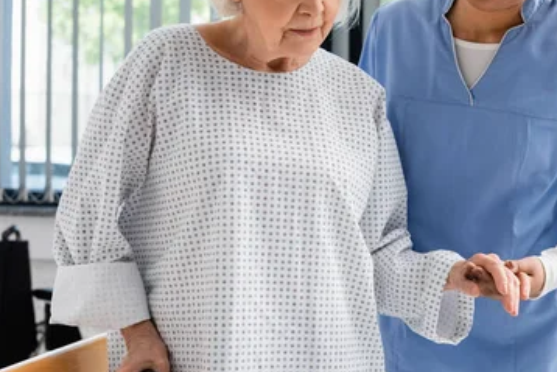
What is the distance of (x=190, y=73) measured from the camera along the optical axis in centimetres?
117

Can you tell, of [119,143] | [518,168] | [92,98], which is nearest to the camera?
[119,143]

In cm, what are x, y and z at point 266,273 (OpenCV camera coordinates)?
(-1, 11, 115)

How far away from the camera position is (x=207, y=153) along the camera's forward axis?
3.72 ft

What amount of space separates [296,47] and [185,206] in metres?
0.24

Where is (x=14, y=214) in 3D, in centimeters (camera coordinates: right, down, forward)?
(-99, 10, 363)

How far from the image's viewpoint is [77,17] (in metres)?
3.61

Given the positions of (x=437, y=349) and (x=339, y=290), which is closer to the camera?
(x=339, y=290)

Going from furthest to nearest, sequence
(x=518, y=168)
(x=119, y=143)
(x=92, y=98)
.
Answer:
(x=92, y=98)
(x=518, y=168)
(x=119, y=143)

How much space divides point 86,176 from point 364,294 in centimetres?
39

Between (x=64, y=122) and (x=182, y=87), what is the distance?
263 centimetres

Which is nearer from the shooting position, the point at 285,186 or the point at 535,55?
the point at 285,186

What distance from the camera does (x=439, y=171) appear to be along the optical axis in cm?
139

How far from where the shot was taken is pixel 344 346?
1206 mm

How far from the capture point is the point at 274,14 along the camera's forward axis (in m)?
1.15

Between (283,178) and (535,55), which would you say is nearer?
(283,178)

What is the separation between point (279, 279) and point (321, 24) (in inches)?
12.6

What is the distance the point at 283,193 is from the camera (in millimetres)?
1147

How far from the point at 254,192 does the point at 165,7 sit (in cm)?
254

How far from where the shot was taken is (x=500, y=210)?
1375 millimetres

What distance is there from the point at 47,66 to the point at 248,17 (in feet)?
8.68

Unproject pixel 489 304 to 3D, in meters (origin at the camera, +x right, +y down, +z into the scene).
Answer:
(0.32, 0.18, 1.41)

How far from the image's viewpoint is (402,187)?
135 centimetres
